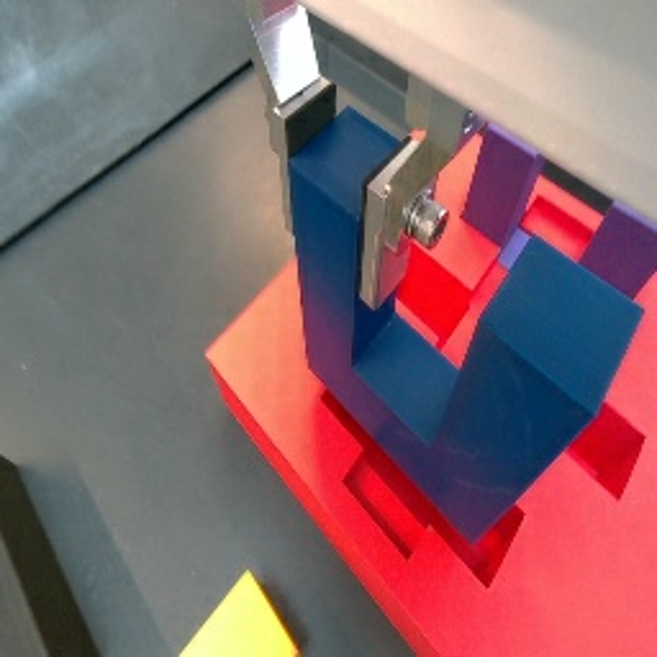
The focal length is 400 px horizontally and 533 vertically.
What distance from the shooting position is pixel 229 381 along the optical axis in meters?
0.222

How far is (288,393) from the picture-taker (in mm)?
219

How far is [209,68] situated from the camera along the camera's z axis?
16.20 inches

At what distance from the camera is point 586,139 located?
0.204ft

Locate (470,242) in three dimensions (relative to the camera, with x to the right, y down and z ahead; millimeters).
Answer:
(97, -42, 259)

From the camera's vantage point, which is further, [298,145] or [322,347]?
[322,347]

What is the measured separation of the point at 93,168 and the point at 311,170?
319mm

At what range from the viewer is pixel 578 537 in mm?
184

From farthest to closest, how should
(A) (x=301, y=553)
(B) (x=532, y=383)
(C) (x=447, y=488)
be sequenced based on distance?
1. (A) (x=301, y=553)
2. (C) (x=447, y=488)
3. (B) (x=532, y=383)

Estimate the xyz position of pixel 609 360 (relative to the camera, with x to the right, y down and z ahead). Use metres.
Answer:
(0.071, 0.006, 0.097)

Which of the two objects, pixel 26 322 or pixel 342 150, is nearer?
pixel 342 150

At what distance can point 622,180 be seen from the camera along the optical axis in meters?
0.061

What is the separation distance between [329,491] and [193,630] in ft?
0.336

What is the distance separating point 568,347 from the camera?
99mm

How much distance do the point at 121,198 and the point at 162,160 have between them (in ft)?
0.157

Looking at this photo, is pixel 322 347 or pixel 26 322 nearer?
pixel 322 347

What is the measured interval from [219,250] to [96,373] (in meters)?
0.116

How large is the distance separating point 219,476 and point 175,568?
46 mm

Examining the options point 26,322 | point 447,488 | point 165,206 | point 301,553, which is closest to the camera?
point 447,488

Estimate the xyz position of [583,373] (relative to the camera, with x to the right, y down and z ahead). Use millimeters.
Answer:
(64, 8, 96)

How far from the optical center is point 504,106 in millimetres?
69

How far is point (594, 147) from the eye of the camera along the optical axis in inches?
2.44

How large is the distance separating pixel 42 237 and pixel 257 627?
310mm
